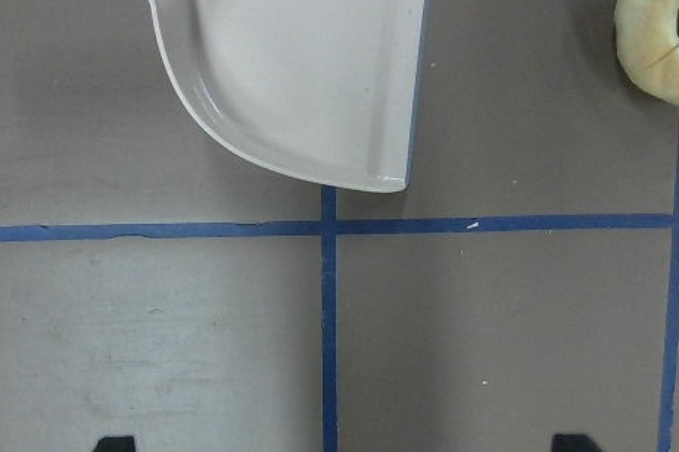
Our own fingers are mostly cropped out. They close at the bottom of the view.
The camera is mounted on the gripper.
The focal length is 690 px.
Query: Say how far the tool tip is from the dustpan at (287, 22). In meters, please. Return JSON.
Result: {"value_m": 0.34}
